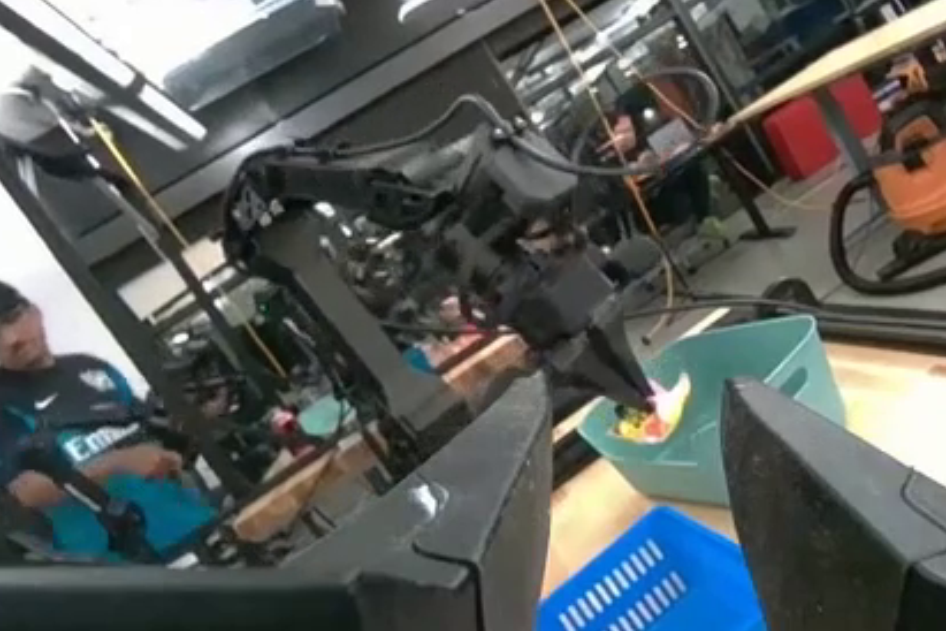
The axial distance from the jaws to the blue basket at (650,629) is 259 millimeters.
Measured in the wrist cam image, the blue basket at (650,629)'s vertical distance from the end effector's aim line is 300 millimeters down.
